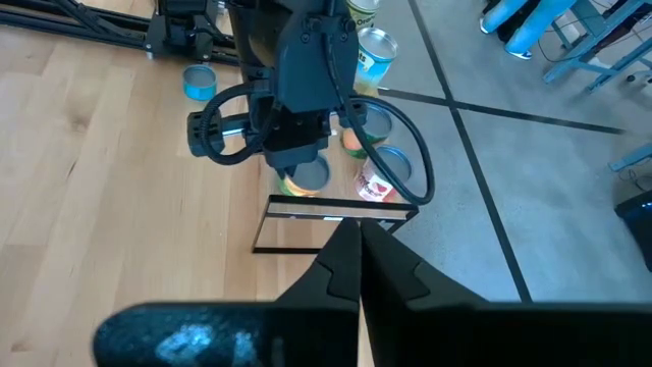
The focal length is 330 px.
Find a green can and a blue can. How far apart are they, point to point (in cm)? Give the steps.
Green can: at (379, 125), depth ≈ 46.6 cm
Blue can: at (200, 77), depth ≈ 63.4 cm
Difference in the image plane ≈ 34.2 cm
Depth difference = 63.4 - 46.6 = 16.8 cm
Straight-line distance = √(difference in the image plane² + depth difference²) = √(34.2² + 16.8²) = 38.1 cm
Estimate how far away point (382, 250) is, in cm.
8.1
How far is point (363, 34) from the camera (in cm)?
49.4
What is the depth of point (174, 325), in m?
0.033
